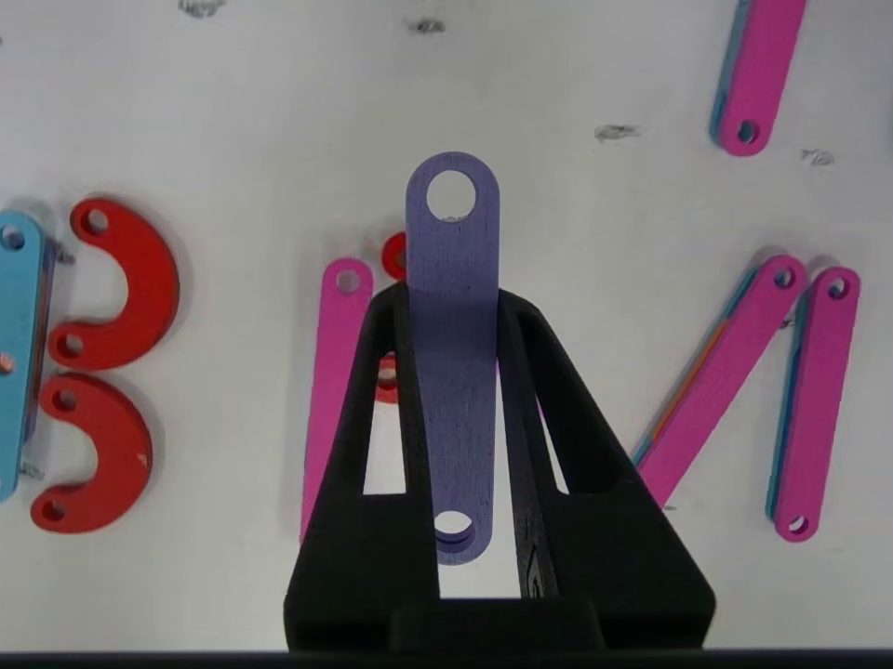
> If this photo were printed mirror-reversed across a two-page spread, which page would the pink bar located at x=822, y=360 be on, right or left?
left
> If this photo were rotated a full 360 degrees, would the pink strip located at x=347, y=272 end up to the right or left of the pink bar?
left
